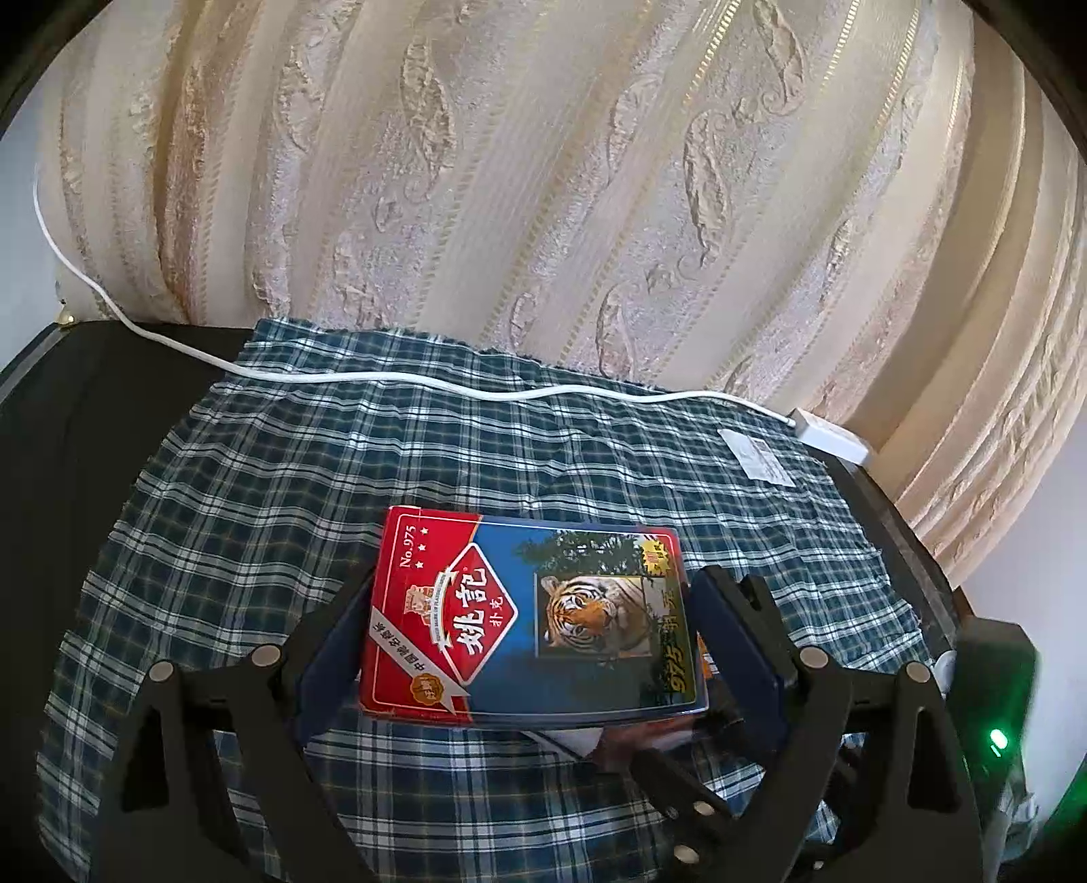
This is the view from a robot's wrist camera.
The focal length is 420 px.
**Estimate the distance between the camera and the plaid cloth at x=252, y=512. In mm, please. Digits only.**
194

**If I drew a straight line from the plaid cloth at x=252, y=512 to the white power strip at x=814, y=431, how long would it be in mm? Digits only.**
608

